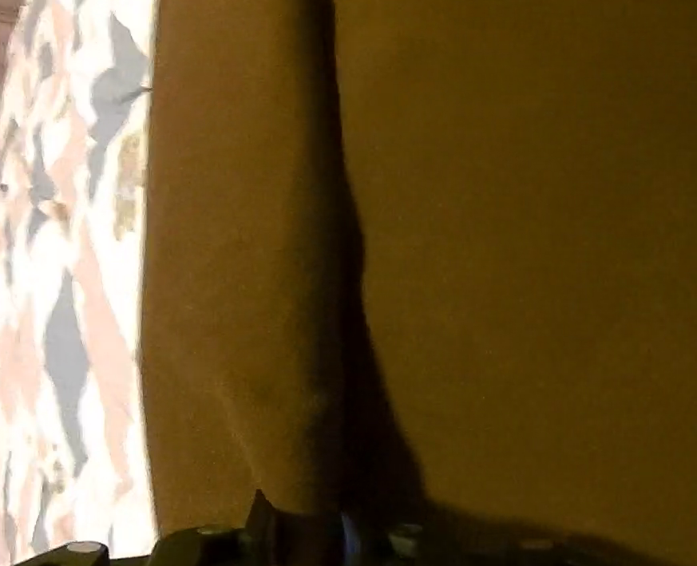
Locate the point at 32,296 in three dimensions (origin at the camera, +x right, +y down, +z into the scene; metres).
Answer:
(-0.337, 0.007, 0.573)

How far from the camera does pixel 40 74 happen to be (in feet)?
2.581

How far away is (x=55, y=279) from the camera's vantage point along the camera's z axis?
50.6 cm

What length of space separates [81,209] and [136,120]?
124 mm

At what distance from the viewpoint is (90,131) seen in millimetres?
468

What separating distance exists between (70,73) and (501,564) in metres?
0.644

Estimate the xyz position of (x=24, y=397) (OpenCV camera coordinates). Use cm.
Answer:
(-38.1, 12.7, 61.5)

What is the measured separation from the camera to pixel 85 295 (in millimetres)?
423

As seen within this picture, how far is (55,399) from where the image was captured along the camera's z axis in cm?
50.0

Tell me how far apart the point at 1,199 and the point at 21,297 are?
370 mm

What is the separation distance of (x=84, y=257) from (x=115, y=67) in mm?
156

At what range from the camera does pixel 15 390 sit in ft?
2.336

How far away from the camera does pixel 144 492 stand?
326 mm

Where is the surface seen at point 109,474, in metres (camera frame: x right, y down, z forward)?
(-0.169, 0.133, 0.380)

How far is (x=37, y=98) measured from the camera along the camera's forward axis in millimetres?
732

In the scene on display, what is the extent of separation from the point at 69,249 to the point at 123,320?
0.165m

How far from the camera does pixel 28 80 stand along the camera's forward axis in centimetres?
90.7
